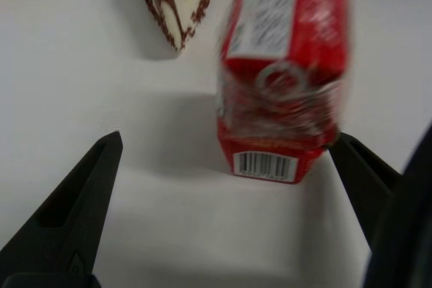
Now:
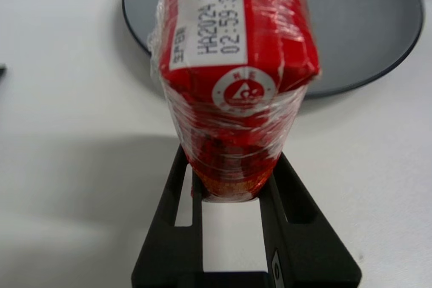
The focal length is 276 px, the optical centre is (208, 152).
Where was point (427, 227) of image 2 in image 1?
out of view
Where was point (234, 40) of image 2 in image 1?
moved
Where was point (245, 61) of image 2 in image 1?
moved
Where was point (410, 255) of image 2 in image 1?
out of view
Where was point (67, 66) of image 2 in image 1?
out of view
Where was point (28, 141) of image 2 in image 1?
out of view
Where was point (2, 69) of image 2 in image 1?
out of view
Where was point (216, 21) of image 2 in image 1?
moved
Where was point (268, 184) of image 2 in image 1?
on the gripper
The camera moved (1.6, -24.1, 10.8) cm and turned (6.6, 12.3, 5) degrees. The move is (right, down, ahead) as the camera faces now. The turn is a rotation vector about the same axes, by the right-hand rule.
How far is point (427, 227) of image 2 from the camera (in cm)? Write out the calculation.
Match in image 1: out of view, so can't triangulate
Estimated depth ≈ 14.4 cm
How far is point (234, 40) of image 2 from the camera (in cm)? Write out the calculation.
Match in image 1: it moved, so can't triangulate
Estimated depth ≈ 4.8 cm
